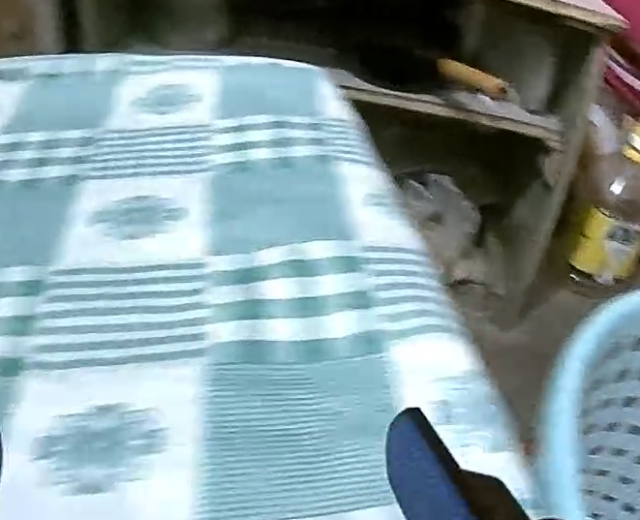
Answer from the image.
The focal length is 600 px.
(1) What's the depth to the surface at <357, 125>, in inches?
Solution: The surface at <357, 125> sits about 17.3 in away.
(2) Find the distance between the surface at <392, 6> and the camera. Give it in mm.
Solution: Maybe 944 mm.
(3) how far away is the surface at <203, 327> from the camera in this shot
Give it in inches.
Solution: 10.4 in from the camera.
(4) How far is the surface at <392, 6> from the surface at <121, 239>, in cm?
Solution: The distance is about 79.9 cm.
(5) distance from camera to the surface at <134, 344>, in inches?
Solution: Its depth is about 9.8 in.
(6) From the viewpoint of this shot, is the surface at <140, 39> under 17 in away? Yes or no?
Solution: No.
